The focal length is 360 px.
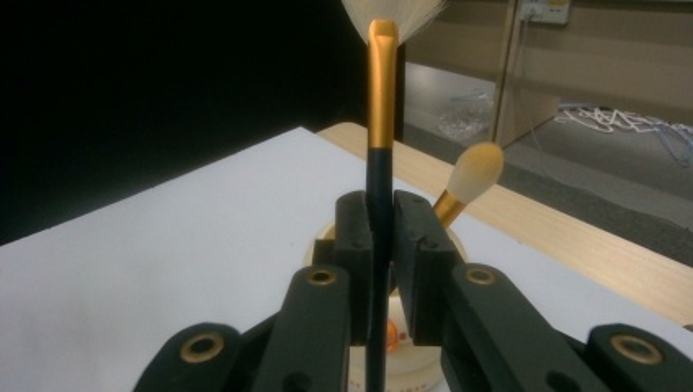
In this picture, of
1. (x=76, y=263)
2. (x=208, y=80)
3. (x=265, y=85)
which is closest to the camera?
(x=76, y=263)

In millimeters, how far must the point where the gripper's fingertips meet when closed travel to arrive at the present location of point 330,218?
292

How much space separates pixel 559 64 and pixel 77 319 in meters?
1.601

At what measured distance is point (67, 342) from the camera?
29.7cm

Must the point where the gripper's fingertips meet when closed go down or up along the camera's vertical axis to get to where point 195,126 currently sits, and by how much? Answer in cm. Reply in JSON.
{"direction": "up", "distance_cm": 10.9}

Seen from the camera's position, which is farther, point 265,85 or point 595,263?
point 265,85

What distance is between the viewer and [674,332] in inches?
10.15

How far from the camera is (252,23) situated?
52.8cm

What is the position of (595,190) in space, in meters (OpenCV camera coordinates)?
(1.040, -0.023, 1.468)

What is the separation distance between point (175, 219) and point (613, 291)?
1.456 ft

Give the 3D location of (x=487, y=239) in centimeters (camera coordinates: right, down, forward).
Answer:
(14.1, 4.3, 35.2)

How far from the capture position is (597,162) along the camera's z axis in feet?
5.303

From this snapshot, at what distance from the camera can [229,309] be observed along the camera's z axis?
31.1cm

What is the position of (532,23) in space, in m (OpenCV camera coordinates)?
(0.707, -0.655, 1.340)

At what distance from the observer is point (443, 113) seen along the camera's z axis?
2162mm

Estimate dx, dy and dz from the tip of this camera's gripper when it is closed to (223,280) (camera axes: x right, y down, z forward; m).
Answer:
(-0.126, 0.074, 0.226)

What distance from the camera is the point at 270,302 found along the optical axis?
313 mm

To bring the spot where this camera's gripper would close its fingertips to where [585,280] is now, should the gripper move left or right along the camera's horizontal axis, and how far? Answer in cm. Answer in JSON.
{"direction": "right", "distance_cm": 19.6}

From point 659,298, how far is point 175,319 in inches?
16.53

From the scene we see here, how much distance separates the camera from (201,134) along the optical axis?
53.5 cm

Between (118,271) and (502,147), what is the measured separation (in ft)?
5.792

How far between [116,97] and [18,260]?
220mm

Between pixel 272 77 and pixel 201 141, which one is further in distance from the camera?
pixel 272 77

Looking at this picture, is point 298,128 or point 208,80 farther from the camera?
point 298,128

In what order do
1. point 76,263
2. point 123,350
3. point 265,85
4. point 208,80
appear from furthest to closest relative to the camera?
point 265,85 → point 208,80 → point 76,263 → point 123,350

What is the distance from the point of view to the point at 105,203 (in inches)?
18.77

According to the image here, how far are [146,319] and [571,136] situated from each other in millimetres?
2062
